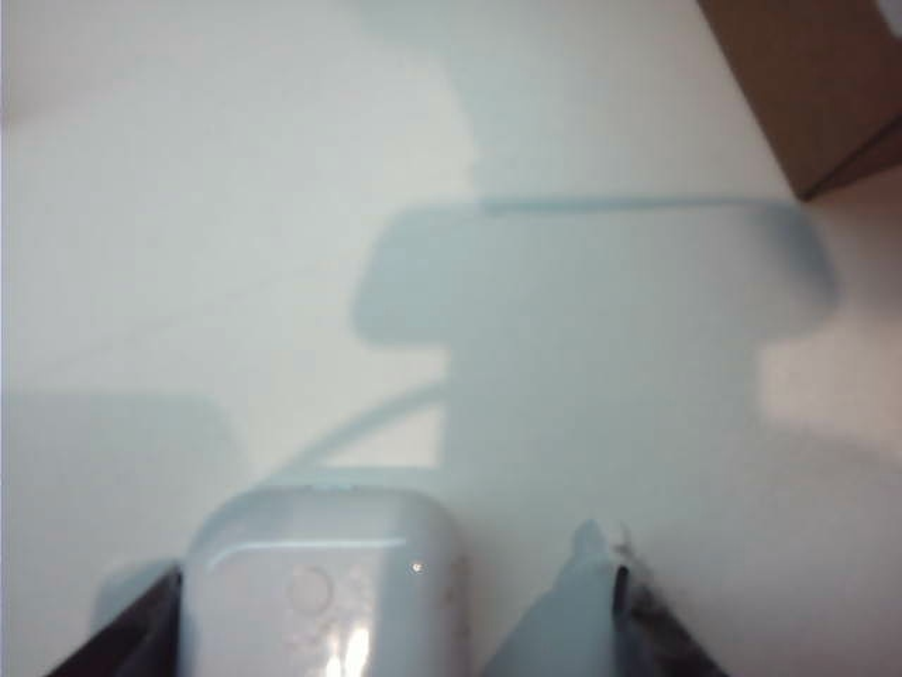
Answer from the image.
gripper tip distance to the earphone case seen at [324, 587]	1.5 centimeters.
